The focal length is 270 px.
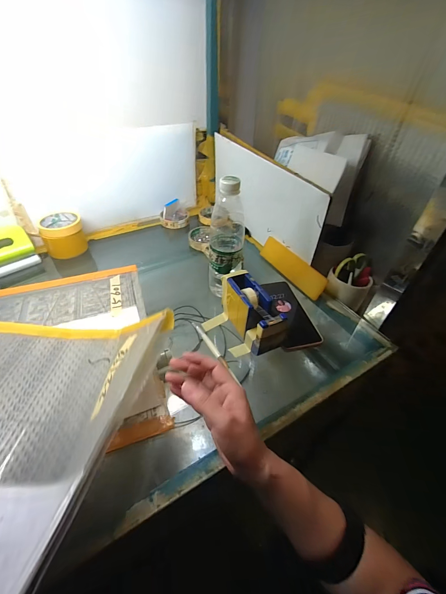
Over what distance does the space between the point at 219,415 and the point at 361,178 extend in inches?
21.07

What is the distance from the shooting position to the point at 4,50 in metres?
0.59

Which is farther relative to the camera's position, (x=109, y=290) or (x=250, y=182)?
(x=250, y=182)

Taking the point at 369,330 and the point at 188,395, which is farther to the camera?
the point at 369,330

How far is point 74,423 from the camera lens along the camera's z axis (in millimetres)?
341

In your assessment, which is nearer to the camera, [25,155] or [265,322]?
[265,322]

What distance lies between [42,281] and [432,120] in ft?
2.68

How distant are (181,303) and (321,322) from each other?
1.645 feet

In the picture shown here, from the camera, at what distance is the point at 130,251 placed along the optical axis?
86.8cm

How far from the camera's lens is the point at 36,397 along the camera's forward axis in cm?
38.2

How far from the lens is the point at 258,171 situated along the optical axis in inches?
24.30

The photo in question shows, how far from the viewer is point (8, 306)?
519 mm

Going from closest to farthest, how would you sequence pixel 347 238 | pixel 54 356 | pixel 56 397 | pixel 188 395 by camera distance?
pixel 188 395 → pixel 56 397 → pixel 54 356 → pixel 347 238

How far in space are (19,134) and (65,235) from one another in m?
0.31

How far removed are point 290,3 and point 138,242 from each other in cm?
70.7

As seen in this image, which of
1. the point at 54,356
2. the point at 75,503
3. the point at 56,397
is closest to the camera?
the point at 75,503

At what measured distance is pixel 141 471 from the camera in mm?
392

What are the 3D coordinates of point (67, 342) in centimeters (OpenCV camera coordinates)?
(-26.2, 7.6, 45.1)

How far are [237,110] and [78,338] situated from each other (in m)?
0.85

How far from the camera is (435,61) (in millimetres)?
395

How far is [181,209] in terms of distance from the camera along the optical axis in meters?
0.78

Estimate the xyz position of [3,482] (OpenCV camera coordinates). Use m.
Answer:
(-0.249, 0.210, 0.305)

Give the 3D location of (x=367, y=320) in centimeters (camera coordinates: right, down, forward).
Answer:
(27.4, 4.3, 52.2)
